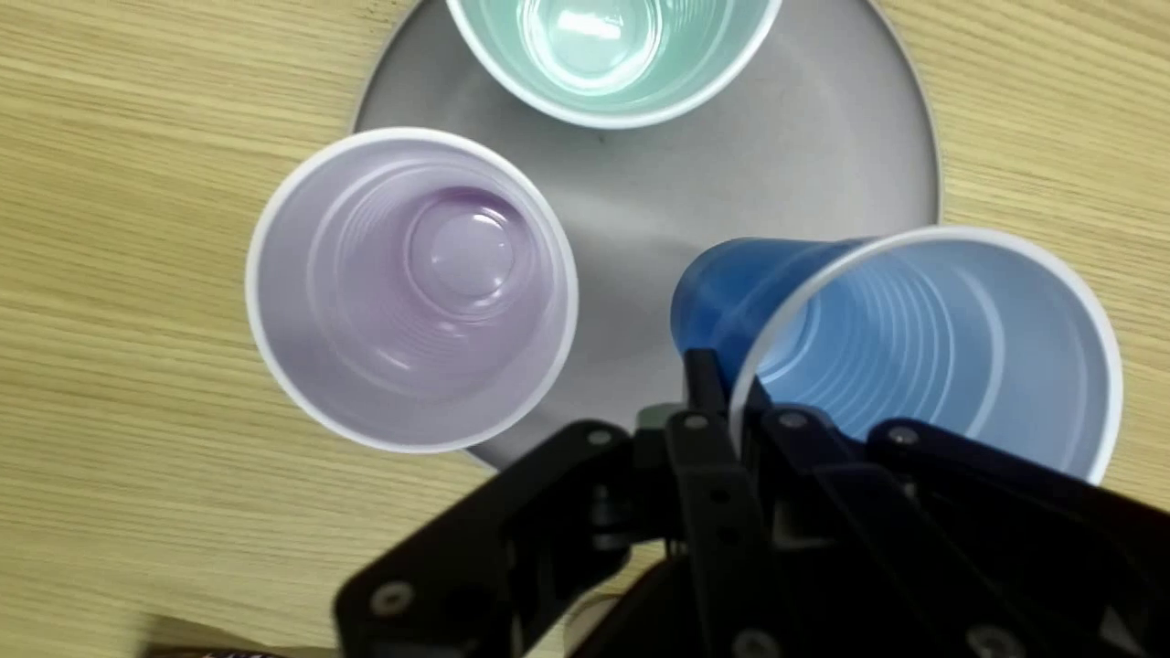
If a printed copy of the photo were rotated by 180 degrees once, where would the blue cup at (950, 338) be, left or right?
(A) left (B) right
Answer:
(A)
Assuming identical actual sizes, which would cover more pixels: the blue cup at (950, 338) or the magenta cup at (410, 283)?
(A) the blue cup (B) the magenta cup
Answer:
(A)
If the green cup at (603, 65) is towed to the right on screen, is it being pulled toward the blue cup at (950, 338)?
(A) yes (B) no
Answer:
(A)
If this photo were converted to a disparity image with closer points shown lighter, which would be lighter, the green cup at (603, 65) or the blue cup at (950, 338)?
(A) the green cup (B) the blue cup
Answer:
(B)
If a level laser beam moves upward across the image from its bottom, which of the magenta cup at (410, 283) or the green cup at (603, 65) does it cross first?
(A) the magenta cup (B) the green cup
Answer:
(A)
To swap the places of the green cup at (603, 65) and the magenta cup at (410, 283), which way in the image must the green cup at (603, 65) move, right or left?
(A) right (B) left
Answer:
(B)
